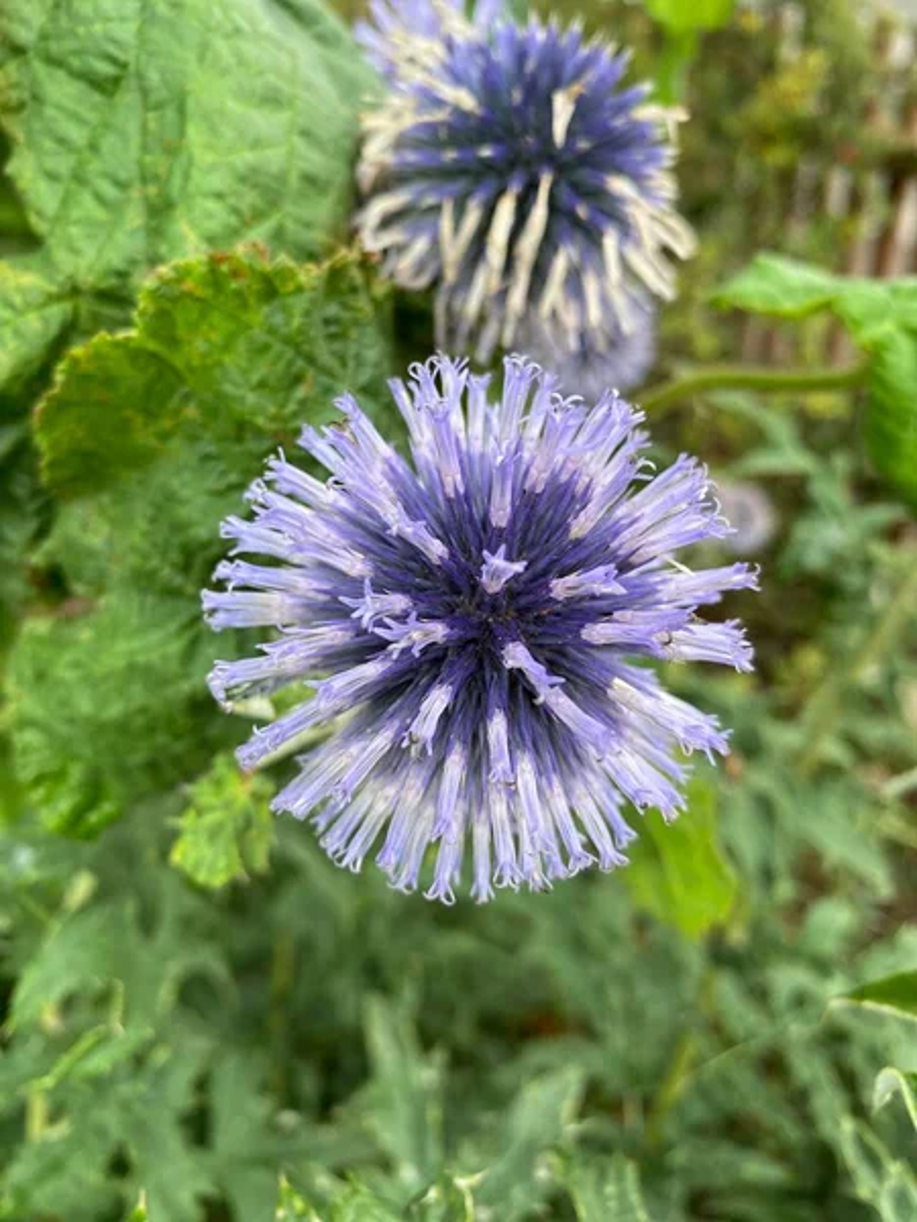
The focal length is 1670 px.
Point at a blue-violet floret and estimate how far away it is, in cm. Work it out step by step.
Pixel: (477, 630)
Edges: (449, 899), (510, 357)
Apparent span = √((510 - 449)² + (899 - 357)²) = 545 px
Physical span ≈ 4.7 cm
Distance from the camera = focal length · physical span / apparent span = 1670 · 4.7 / 545 = 14.4 cm
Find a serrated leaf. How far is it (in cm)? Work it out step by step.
Pixel: (200, 410)
Edges: (45, 561), (355, 255)
Apparent span = √((355 - 45)² + (561 - 255)²) = 436 px
Physical span ≈ 4.2 cm
Distance from the camera = focal length · physical span / apparent span = 1670 · 4.2 / 436 = 16.1 cm
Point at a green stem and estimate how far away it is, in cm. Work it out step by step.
Pixel: (750, 383)
Edges: (638, 396), (867, 369)
Apparent span = √((867 - 638)² + (396 - 369)²) = 231 px
Physical span ≈ 2.6 cm
Distance from the camera = focal length · physical span / apparent span = 1670 · 2.6 / 231 = 18.8 cm
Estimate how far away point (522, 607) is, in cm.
14.8
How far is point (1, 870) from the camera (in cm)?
20.6
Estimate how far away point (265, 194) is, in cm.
16.4
